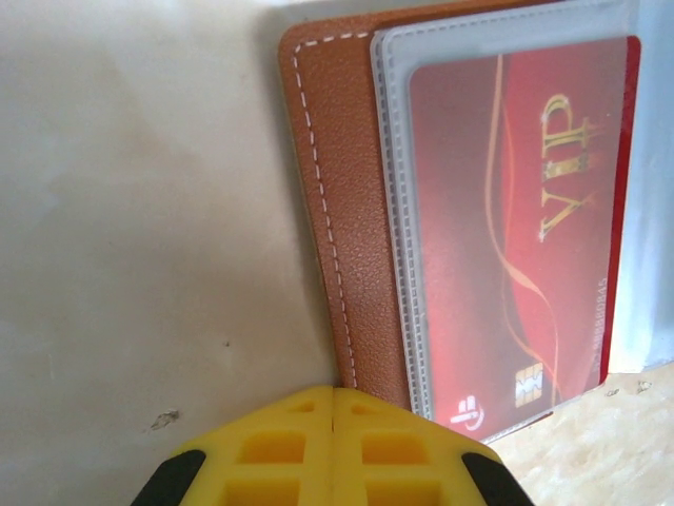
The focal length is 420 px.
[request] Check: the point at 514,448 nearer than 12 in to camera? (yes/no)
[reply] Yes.
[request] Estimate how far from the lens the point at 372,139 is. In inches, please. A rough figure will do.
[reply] 3 in.
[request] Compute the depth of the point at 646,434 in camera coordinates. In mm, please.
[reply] 151 mm.
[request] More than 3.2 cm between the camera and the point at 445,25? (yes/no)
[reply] Yes.
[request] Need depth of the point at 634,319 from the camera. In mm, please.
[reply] 112 mm.
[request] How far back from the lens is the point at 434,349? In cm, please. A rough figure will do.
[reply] 9 cm.
